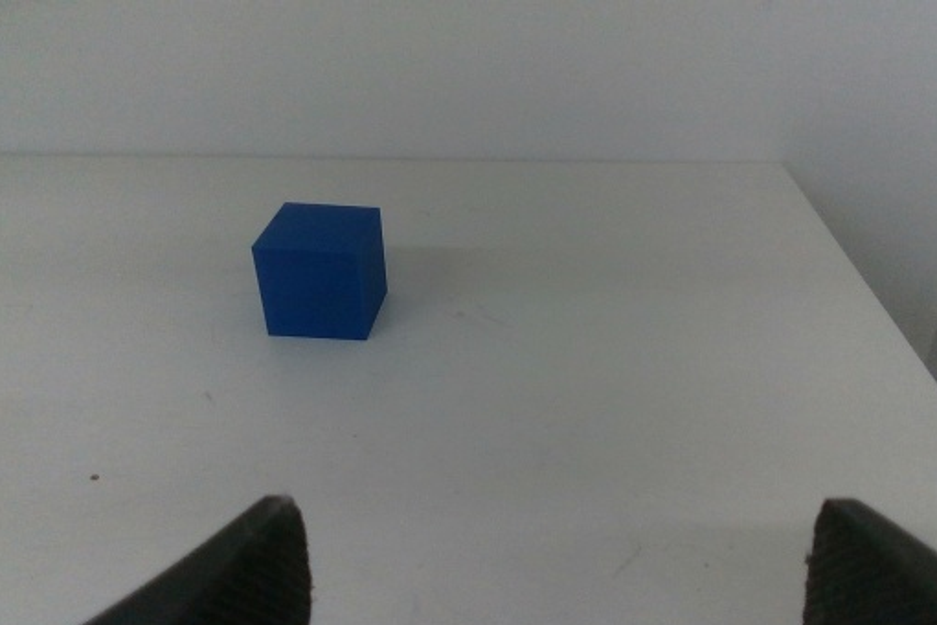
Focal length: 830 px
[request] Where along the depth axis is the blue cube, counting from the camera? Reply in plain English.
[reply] Relative to the camera, the blue cube sits at a depth of 404 mm.
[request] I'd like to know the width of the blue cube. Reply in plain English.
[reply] Edge to edge, the blue cube spans 68 mm.
